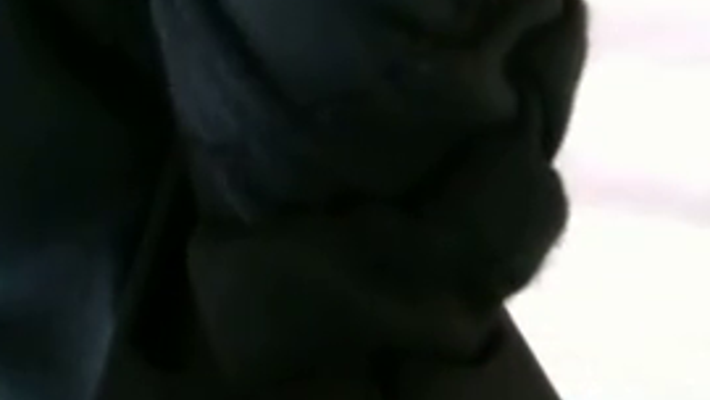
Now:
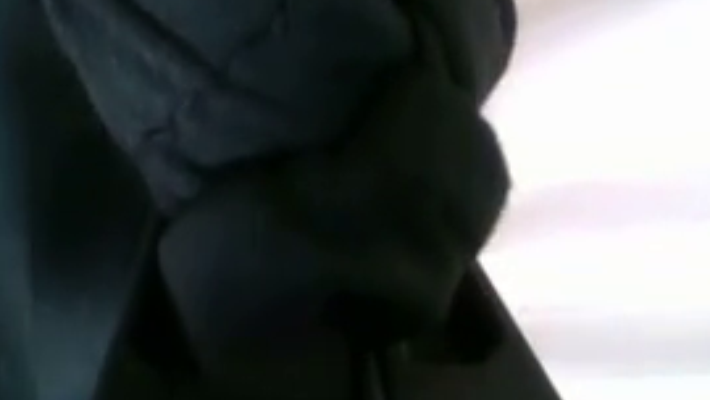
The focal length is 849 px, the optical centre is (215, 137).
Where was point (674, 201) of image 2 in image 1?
[655, 35]
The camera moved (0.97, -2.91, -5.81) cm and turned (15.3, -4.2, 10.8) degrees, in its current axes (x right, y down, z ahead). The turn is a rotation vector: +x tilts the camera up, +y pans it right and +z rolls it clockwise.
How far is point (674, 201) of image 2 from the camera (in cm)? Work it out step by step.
Same point in image 1: (655, 35)
Lens distortion: small
With the camera's turn undone = (655, 35) rotated by (-15.3, 4.2, -10.8) degrees = (726, 172)
Parallax in x = 726 − 674 = 52 px
Pixels from centre = 726 − 215 = 511 px
Depth = (focal length × move right − pixels from centre × move ahead) / parallax = (849 × 0.97 − 511 × (-5.81)) / 52 = (823.53 − (-2968.91)) / 52 = 3792.44 / 52 = 72.9 cm
